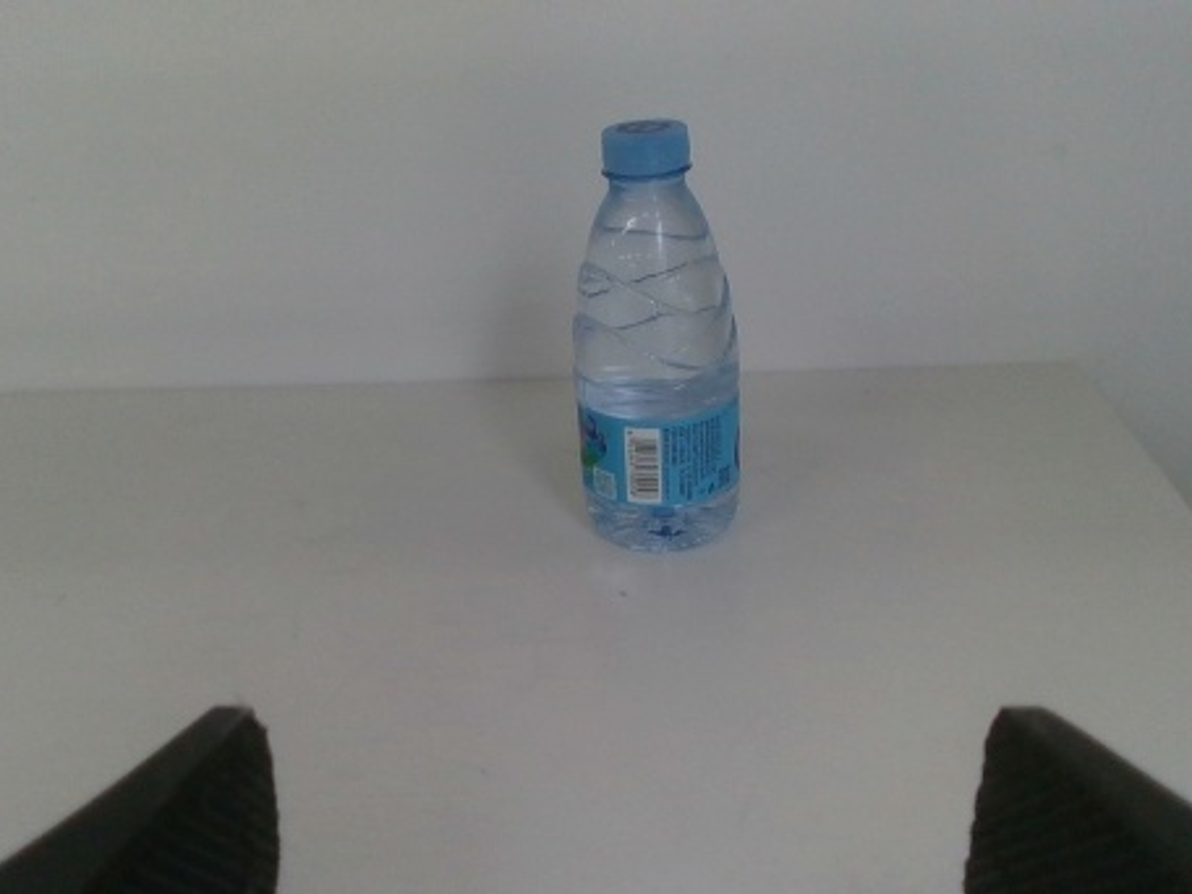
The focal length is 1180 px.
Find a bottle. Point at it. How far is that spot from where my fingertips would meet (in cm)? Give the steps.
Where the fingertips would meet: at (629, 786), depth ≈ 11.9 cm
Bottle: at (654, 304), depth ≈ 44.6 cm
Ahead = object depth - fingertip depth = 44.6 - 11.9 = 32.7 cm
Right of the fingertips ≈ 2.8 cm
Down from the fingertips ≈ -9.4 cm
Straight-line distance = √(ahead² + right² + down²) = √(32.7² + 2.8² + (-9.4)²) = 34.1 cm
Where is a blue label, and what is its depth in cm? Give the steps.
Position in the image: (654, 461)
Edges: (580, 458), (737, 450)
Size in the image = √((737 - 580)² + (458 - 450)²) = 157 px
Actual size ≈ 6.4 cm
Depth = focal length × actual size / size in the image = 1180 × 6.4 / 157 = 48.1 cm
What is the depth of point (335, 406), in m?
0.643
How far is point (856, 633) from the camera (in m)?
0.433
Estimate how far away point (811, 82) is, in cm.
57.5
